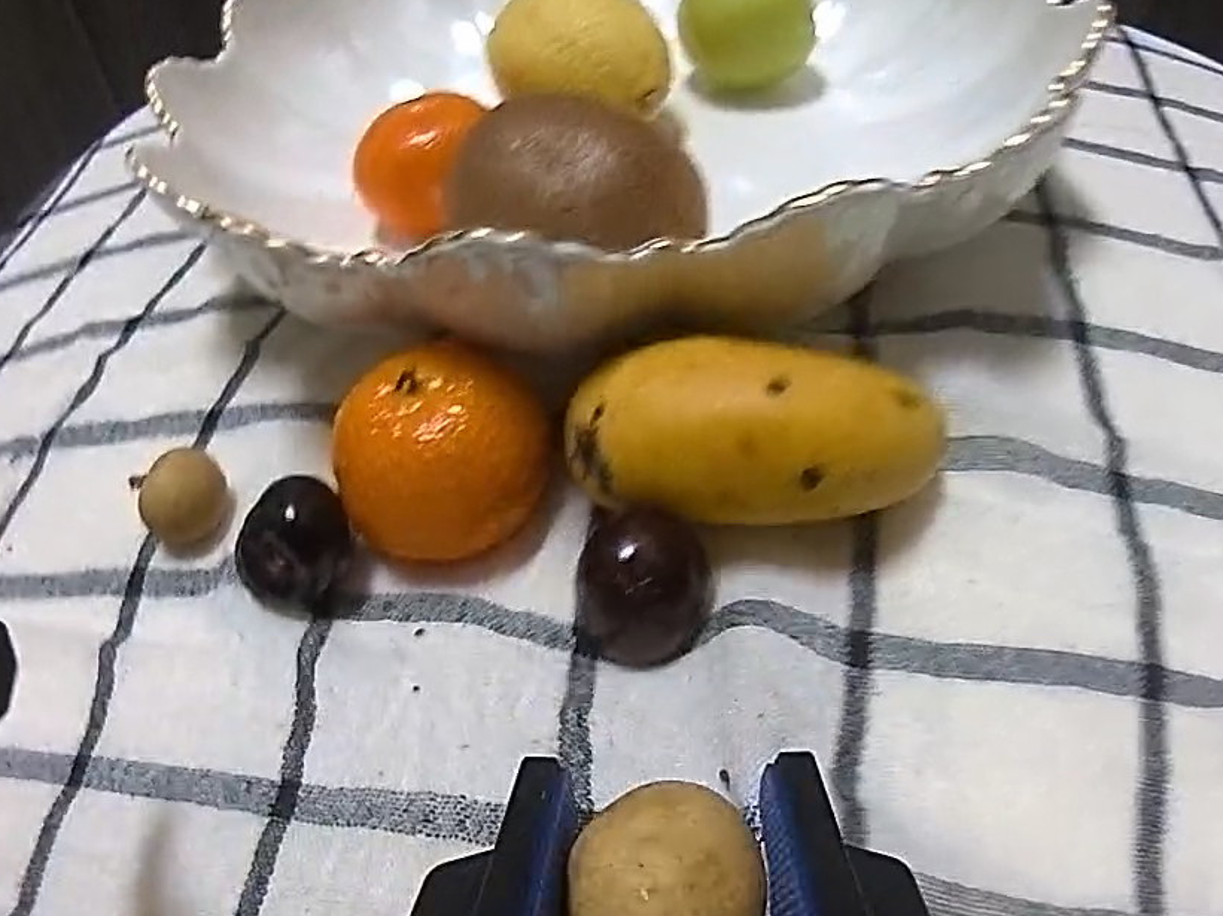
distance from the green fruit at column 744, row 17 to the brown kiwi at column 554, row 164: 12 cm
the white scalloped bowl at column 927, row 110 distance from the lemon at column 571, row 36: 12 cm
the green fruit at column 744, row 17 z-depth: 26 cm
